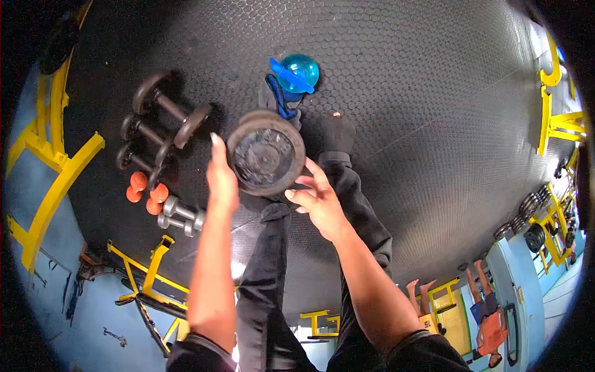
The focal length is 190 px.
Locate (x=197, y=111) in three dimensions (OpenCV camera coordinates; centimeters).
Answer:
(-25.8, -19.5, 40.8)

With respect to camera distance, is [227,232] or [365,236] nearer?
[227,232]

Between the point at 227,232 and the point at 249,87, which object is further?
the point at 249,87

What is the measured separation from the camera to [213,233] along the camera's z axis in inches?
10.63

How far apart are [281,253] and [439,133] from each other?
67.7cm

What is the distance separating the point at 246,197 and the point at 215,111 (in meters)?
0.368

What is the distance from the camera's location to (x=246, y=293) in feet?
1.441

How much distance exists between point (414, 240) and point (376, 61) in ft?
3.440

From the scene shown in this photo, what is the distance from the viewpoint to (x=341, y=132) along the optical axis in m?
0.535

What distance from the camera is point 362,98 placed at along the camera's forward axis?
46.1 centimetres

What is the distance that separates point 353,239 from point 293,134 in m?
0.192

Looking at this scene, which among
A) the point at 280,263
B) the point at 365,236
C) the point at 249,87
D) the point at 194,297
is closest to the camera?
the point at 194,297

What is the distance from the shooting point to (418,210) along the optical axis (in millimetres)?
790

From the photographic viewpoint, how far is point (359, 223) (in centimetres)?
41.6

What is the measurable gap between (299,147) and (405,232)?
3.053 feet

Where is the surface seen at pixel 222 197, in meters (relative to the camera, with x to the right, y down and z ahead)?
(-0.117, 0.015, 0.279)

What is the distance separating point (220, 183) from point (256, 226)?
2.018ft

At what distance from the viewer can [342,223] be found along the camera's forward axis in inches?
11.23

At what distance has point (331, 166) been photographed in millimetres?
571

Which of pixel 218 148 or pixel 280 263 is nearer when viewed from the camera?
pixel 218 148

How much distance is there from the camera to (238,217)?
2.763 ft

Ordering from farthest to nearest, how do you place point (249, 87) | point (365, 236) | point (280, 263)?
point (280, 263)
point (249, 87)
point (365, 236)

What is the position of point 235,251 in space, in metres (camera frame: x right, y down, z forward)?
(-0.386, 0.386, 1.075)
